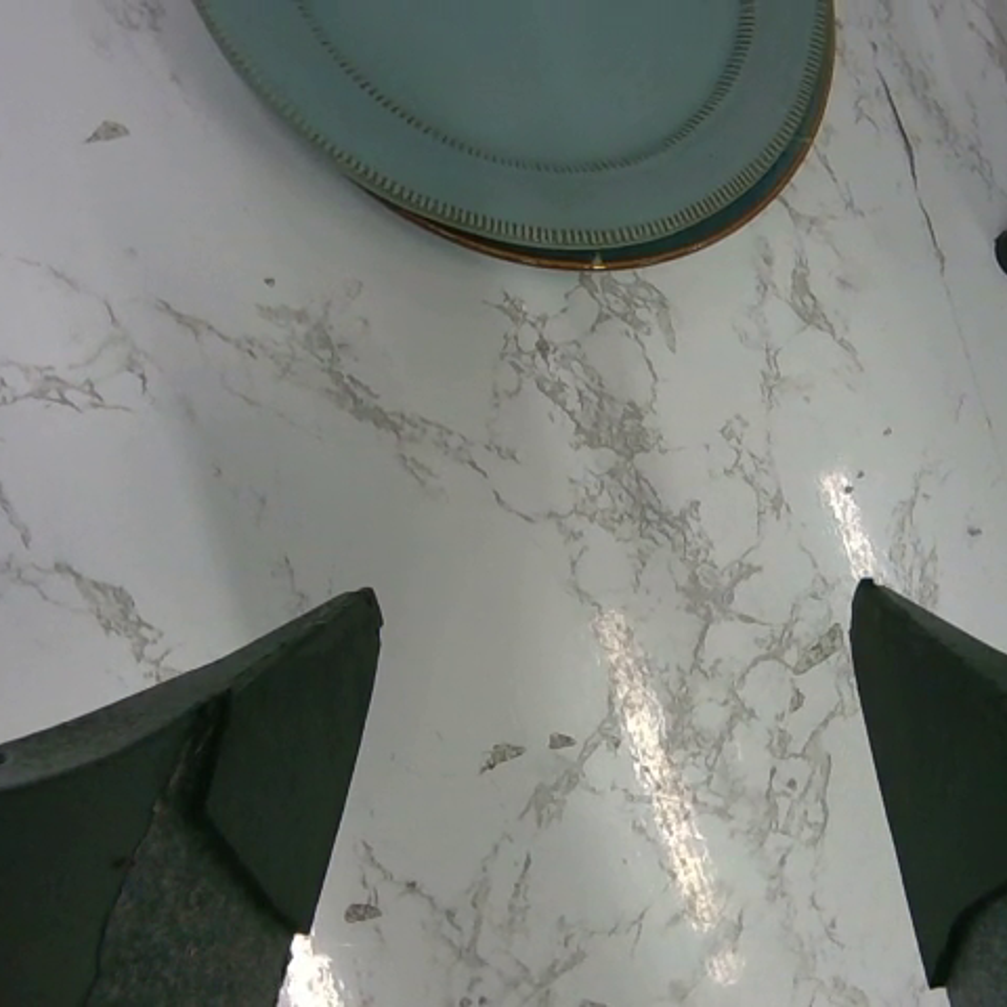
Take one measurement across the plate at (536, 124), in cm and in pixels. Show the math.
True size ≈ 16.9 cm
Opposite edges: (292, 124), (798, 124)
Size in pixels = 798 - 292 = 506 px
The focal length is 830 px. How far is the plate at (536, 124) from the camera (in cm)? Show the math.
Distance from the camera = focal length · true size / size in pixels = 830 · 16.9 / 506 = 27.7 cm
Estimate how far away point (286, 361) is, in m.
0.259
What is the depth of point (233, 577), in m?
0.249
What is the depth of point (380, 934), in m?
0.254
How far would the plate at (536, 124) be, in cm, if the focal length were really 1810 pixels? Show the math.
Distance from the camera = focal length · true size / size in pixels = 1810 · 16.9 / 506 = 60.5 cm
